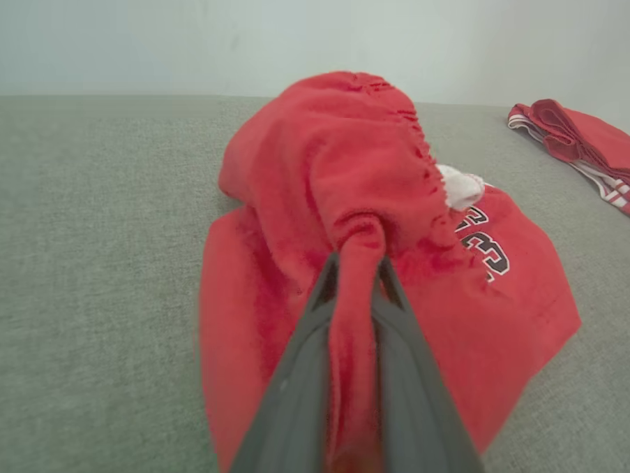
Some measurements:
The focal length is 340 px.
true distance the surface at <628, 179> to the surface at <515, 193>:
0.134m.
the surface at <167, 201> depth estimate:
0.175m.
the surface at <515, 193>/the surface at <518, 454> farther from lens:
The surface at <515, 193>.
